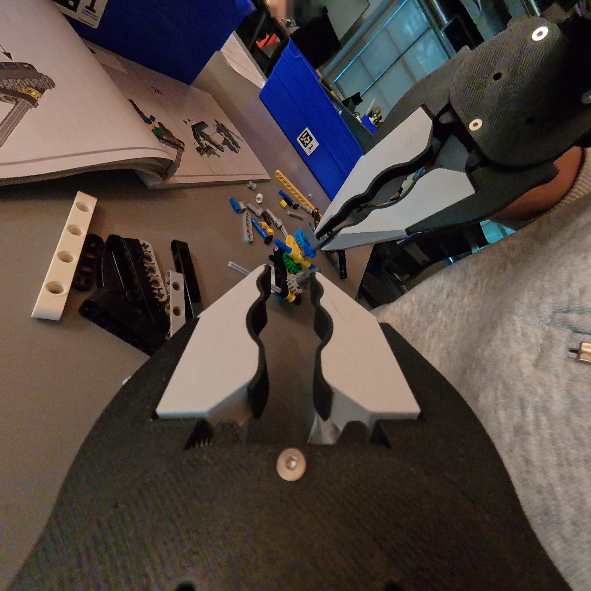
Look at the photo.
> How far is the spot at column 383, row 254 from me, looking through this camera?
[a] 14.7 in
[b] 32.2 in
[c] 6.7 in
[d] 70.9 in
d
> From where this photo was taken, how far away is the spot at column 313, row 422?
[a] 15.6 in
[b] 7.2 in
b
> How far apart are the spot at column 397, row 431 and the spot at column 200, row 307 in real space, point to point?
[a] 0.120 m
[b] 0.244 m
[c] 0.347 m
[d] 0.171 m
a
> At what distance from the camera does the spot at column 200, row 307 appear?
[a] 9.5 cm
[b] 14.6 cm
b
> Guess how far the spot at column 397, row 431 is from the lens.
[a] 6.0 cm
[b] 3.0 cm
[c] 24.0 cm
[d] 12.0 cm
a
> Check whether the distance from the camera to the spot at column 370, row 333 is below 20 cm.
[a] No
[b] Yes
b
